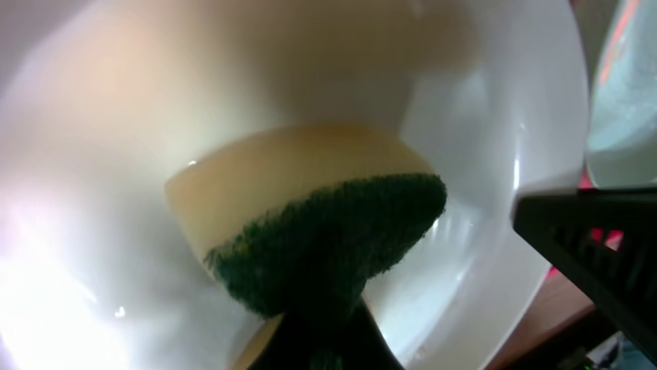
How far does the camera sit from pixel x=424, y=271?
roughly 13.3 cm
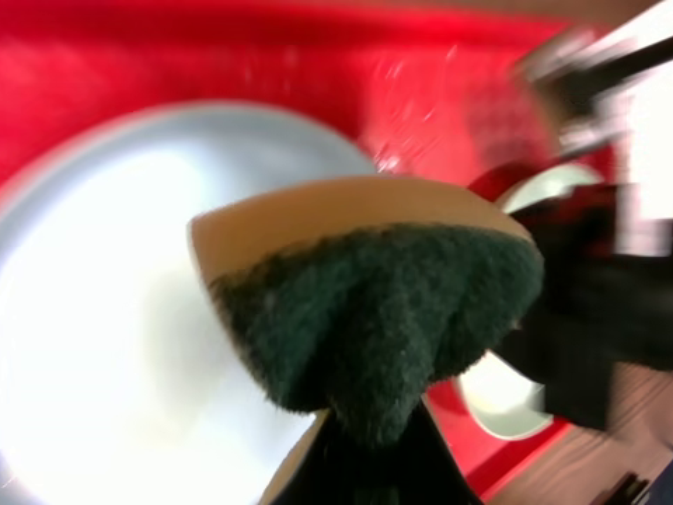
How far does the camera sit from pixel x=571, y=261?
roughly 15.4 cm
